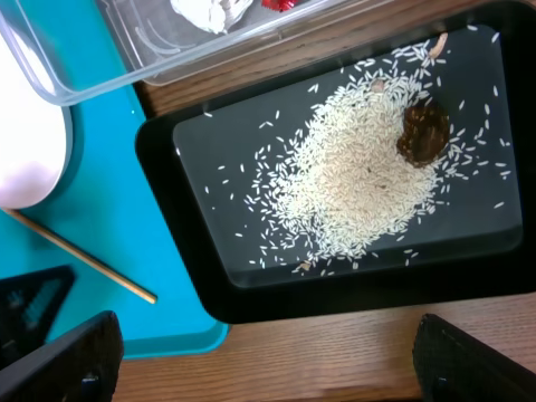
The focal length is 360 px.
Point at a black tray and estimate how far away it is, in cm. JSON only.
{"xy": [494, 250], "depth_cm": 27.8}
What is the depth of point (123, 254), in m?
0.37
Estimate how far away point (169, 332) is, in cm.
39.9
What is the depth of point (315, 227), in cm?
30.7
